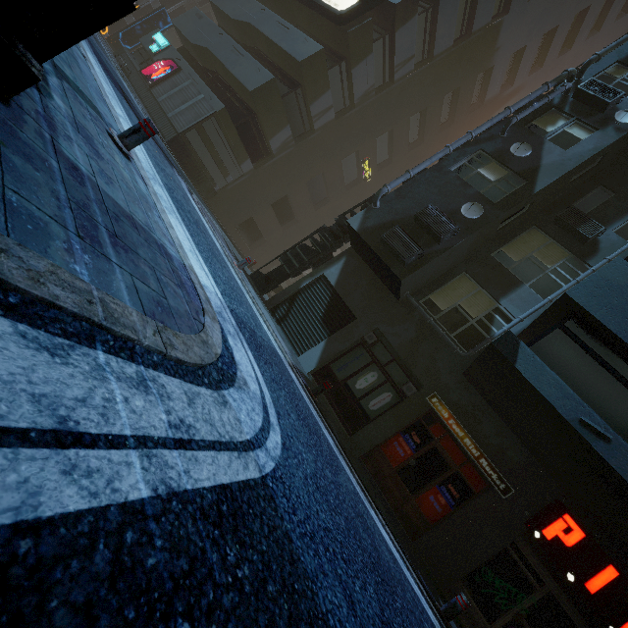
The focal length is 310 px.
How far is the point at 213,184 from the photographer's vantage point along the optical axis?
61.7ft

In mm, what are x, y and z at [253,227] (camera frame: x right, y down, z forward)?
(-4564, -6568, 23750)

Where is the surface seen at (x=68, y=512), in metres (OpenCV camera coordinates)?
(-0.69, 0.56, 0.88)

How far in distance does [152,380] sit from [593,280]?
8.78 metres

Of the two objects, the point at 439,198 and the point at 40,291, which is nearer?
the point at 40,291

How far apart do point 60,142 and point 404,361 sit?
30.9 ft

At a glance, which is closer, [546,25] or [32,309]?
[32,309]

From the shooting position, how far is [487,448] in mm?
8594

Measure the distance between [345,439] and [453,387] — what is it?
11.8 ft

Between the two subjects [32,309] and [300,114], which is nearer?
[32,309]

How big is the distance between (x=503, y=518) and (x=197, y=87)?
74.7 ft

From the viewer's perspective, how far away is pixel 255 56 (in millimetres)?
19797

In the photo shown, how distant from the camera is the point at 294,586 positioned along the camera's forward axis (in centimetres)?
176

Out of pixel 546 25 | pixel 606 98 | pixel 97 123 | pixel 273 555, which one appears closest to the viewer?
pixel 273 555

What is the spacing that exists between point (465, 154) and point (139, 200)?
11.0 m

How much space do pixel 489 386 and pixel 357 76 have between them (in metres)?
18.9

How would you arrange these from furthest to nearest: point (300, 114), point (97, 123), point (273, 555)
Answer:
1. point (300, 114)
2. point (97, 123)
3. point (273, 555)

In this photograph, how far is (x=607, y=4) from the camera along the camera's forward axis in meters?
25.0

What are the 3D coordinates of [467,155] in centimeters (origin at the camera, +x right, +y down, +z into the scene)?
(531, -548, 1087)

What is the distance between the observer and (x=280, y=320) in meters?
11.6

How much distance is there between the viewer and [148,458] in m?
1.30

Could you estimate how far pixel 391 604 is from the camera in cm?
334

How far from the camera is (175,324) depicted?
2465mm
